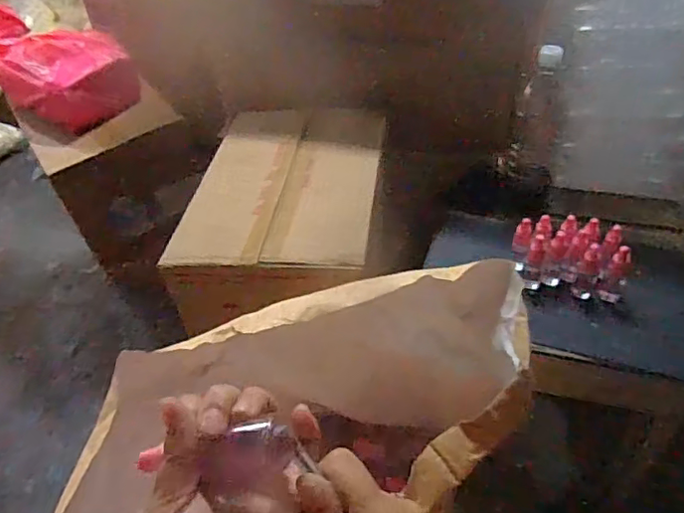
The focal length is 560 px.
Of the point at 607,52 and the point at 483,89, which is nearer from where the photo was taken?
the point at 483,89

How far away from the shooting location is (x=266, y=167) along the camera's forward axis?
2.838ft

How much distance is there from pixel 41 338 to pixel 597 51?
142.1 centimetres

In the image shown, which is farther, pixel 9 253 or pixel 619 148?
pixel 9 253

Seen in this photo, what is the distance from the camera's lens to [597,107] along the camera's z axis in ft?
3.383

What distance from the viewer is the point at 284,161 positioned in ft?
2.865

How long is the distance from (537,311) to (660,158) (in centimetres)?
48.0

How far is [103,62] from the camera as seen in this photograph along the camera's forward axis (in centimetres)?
113.6

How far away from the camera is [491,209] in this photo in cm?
87.0

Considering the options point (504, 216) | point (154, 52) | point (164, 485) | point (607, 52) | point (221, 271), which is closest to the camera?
point (164, 485)

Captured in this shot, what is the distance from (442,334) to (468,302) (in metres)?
0.052

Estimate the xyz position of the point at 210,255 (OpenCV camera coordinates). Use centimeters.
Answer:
(-17.6, -0.2, 75.1)

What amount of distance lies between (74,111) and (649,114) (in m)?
1.089

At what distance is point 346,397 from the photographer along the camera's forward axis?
0.654m

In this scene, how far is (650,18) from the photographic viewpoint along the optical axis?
3.033ft

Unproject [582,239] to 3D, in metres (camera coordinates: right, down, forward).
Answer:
(0.315, -0.023, 0.737)

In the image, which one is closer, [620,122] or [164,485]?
[164,485]

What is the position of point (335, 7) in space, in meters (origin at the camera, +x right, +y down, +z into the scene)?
(-0.011, -0.409, 0.921)

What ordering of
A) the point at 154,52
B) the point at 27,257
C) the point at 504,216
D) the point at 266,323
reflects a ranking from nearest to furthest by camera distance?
the point at 266,323, the point at 504,216, the point at 154,52, the point at 27,257

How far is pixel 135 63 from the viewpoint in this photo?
3.869ft

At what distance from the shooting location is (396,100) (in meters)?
0.919

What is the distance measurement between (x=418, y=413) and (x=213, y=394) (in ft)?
1.331

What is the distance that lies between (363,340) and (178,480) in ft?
1.231
